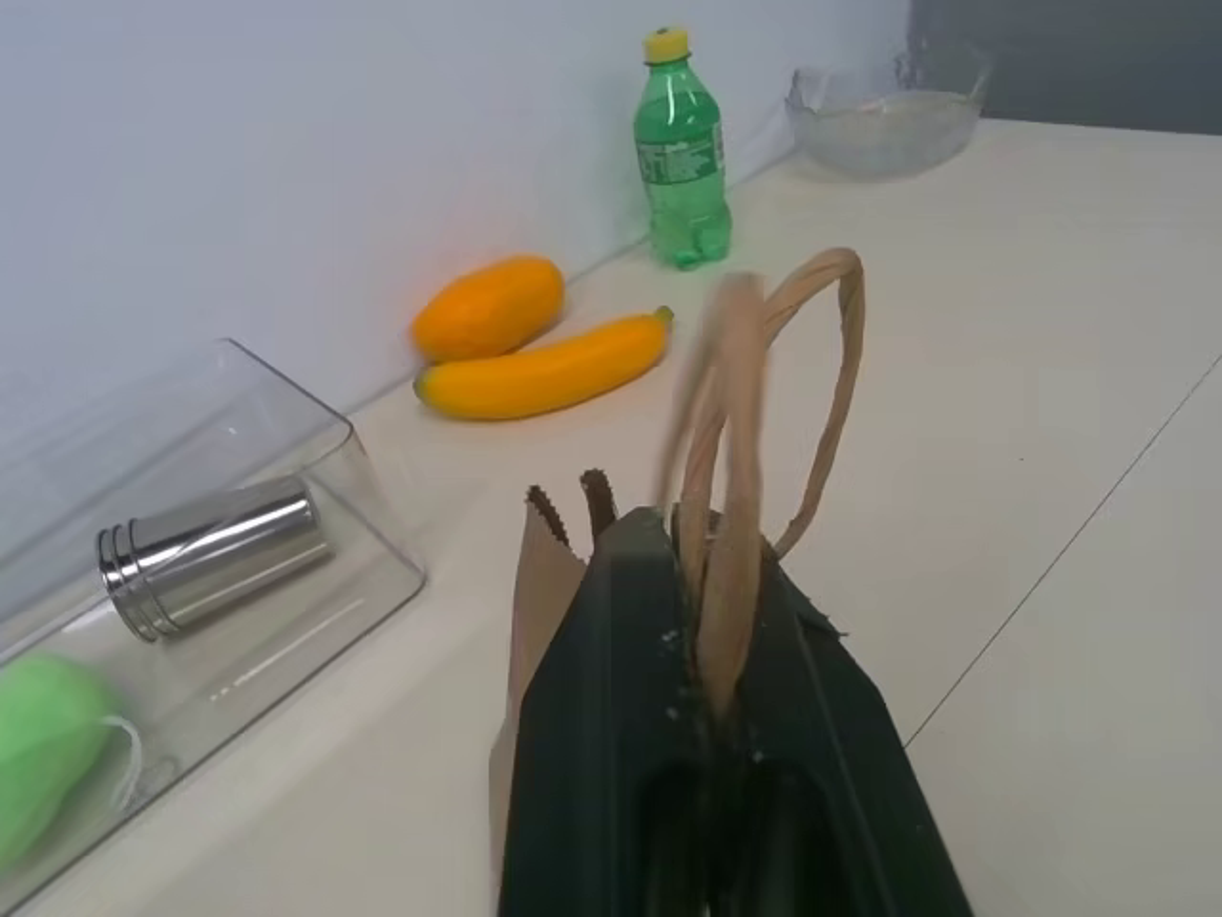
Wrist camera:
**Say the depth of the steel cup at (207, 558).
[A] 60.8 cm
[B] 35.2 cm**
[B] 35.2 cm

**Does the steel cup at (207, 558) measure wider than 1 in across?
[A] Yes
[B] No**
[A] Yes

